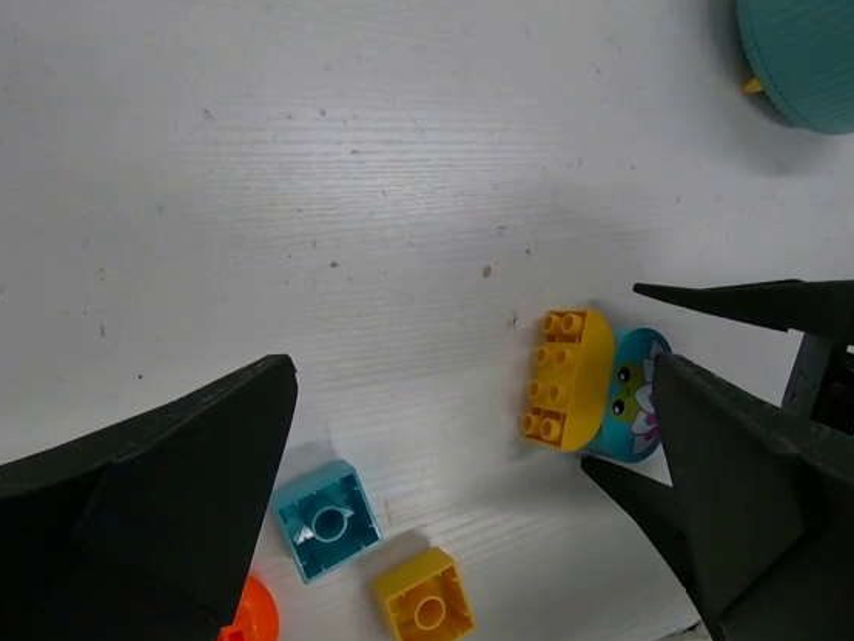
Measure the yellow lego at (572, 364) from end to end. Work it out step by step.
True span: about 6.2 cm
Edge pixels: (556, 447), (584, 310)
Span in the image = sqrt((584 - 556)^2 + (447 - 310)^2) = 140 px
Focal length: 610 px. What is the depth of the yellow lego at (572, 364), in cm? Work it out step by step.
Depth = focal length * true span / span in the image = 610 * 6.2 / 140 = 27.0 cm
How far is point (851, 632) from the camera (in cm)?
7.1
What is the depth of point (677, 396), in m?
0.131
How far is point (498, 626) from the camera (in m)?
0.278
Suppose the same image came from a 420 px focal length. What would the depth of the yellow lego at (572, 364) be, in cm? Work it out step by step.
Depth = focal length * true span / span in the image = 420 * 6.2 / 140 = 18.6 cm
